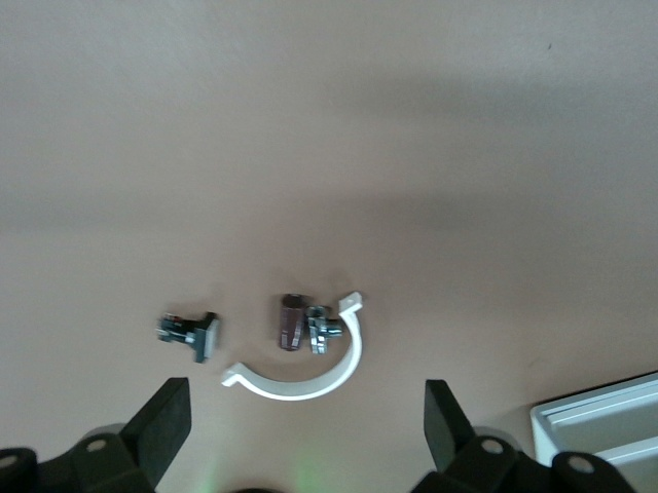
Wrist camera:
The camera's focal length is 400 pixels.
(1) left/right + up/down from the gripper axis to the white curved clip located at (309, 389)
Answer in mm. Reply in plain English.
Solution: In the gripper's frame, pointing the fingers straight at the white curved clip located at (309, 389) calls for a shift of 18mm left and 141mm down.
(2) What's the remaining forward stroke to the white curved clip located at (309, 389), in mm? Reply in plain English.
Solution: For the fingertips to be even with the white curved clip located at (309, 389), the arm must advance 325mm.
